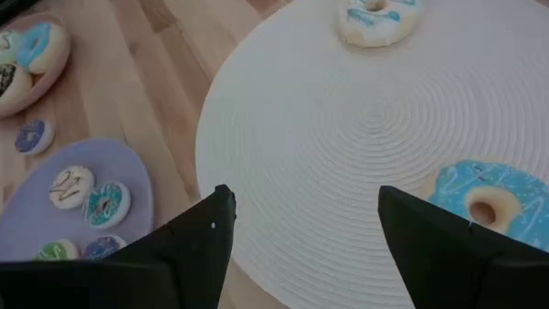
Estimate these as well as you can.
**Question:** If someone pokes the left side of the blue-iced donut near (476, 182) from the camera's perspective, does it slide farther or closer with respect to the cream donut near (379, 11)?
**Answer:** farther

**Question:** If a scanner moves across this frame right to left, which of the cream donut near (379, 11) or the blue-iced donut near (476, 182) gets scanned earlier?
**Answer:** the blue-iced donut

